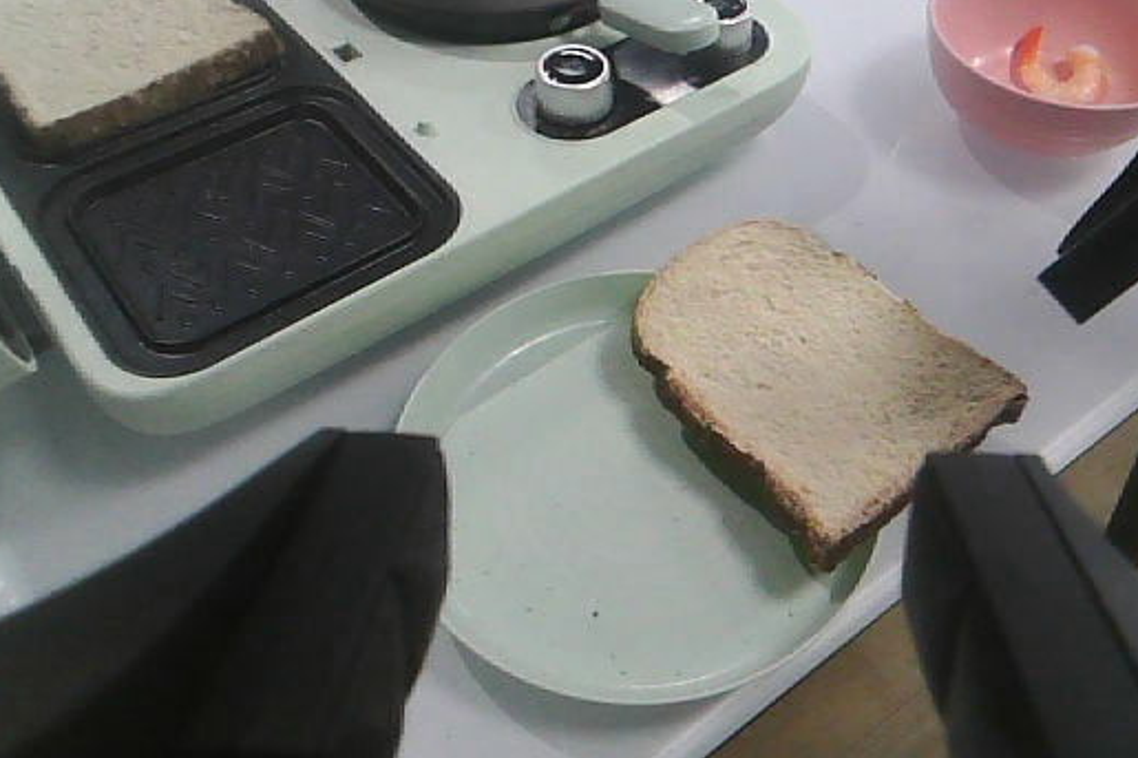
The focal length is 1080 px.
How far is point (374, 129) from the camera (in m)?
0.47
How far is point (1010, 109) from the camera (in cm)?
51.5
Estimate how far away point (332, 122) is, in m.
0.47
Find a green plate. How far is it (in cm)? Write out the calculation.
Location: (615, 580)
Edges: (456, 341), (739, 683)
Size in pixels = sqrt((739 - 456)^2 + (683 - 341)^2) = 444 px
Physical size: about 16.8 cm
Distance = focal length * physical size / size in pixels = 1080 * 16.8 / 444 = 40.9 cm
